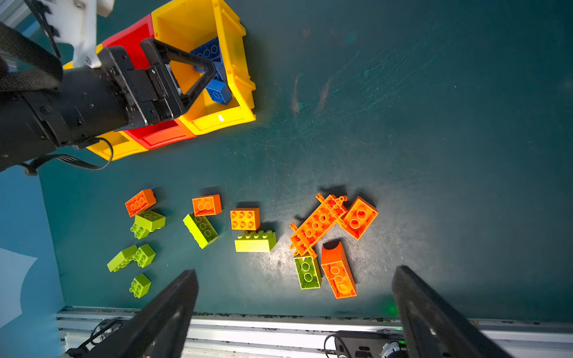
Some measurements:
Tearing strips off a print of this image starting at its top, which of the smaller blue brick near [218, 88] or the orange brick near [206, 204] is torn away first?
The smaller blue brick
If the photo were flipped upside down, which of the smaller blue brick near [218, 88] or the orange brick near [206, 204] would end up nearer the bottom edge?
The smaller blue brick
